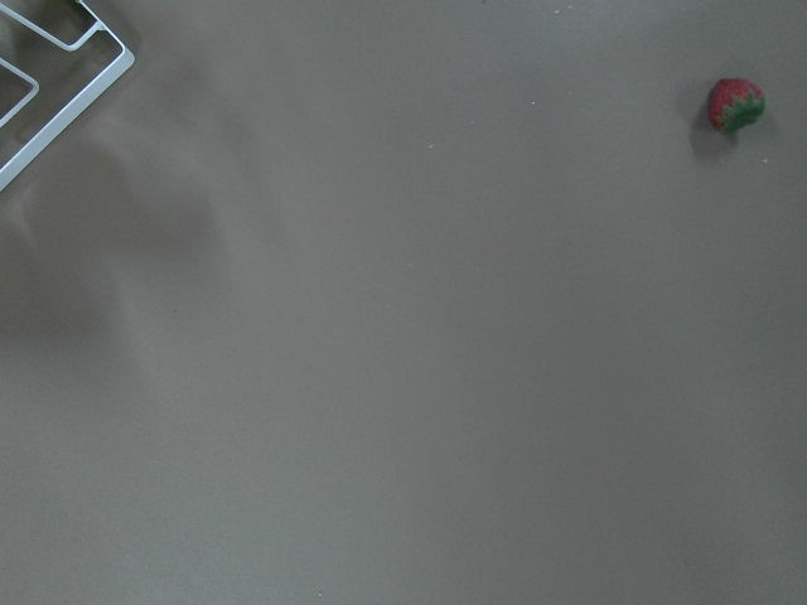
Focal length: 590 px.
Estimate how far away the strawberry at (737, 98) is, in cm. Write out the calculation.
Physical span ≈ 3.1 cm
Endpoints: (737, 78), (737, 129)
Span in pixels = 129 − 78 = 51 px
Distance = focal length × physical span / span in pixels = 590 × 3.1 / 51 = 35.9 cm
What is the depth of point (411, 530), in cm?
38.3
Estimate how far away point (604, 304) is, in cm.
38.9
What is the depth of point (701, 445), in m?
0.388
